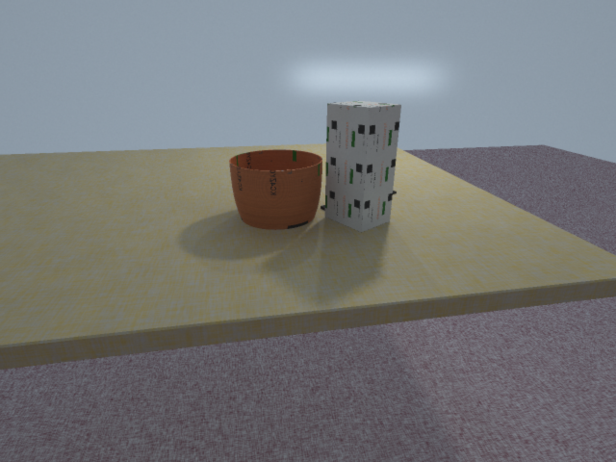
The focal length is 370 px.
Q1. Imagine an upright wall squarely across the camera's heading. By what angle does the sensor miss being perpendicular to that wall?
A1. Around 66 deg

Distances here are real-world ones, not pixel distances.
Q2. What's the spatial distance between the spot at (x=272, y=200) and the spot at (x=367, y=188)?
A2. Around 149 mm

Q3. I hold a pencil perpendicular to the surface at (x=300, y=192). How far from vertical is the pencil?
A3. Around 87 deg

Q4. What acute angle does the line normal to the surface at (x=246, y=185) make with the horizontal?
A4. Around 2 deg

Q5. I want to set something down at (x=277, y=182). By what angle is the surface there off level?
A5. Around 89 deg

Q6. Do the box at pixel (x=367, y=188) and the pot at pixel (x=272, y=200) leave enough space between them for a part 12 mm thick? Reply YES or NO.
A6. NO

